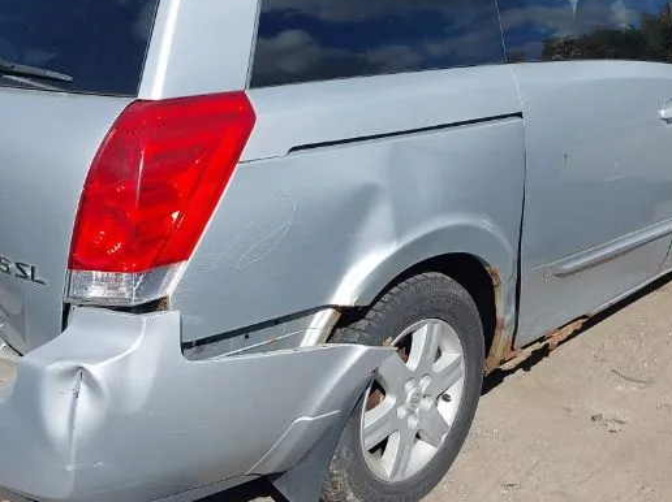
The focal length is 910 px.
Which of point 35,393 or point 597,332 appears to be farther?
point 597,332

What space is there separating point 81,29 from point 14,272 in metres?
0.60

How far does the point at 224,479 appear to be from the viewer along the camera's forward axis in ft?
7.53

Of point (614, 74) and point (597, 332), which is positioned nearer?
point (614, 74)

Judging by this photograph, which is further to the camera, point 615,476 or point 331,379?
point 615,476

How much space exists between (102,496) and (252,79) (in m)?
1.01

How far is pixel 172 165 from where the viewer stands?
199 centimetres

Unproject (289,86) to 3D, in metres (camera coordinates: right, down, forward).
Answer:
(-0.11, -0.41, 2.23)

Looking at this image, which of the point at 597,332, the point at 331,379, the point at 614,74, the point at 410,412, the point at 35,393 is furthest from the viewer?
the point at 597,332

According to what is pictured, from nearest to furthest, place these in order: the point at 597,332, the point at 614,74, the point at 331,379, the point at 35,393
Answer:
the point at 35,393 < the point at 331,379 < the point at 614,74 < the point at 597,332

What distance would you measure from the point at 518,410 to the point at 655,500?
2.17 feet

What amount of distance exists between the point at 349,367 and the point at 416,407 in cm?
52

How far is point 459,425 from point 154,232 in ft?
4.66

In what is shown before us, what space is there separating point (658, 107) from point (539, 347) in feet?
3.41

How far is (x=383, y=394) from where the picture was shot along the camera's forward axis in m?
2.73

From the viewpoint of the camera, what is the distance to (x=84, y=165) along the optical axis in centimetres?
198

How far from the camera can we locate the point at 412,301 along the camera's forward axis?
256cm

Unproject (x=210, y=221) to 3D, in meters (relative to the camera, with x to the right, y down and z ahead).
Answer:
(-0.28, -0.07, 2.04)

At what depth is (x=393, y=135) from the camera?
2.40m

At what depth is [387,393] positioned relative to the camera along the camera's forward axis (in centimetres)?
269

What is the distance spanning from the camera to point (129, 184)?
196 cm

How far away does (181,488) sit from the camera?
2205 millimetres

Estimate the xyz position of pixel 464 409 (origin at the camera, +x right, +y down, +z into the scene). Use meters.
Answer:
(0.41, 0.51, 2.99)
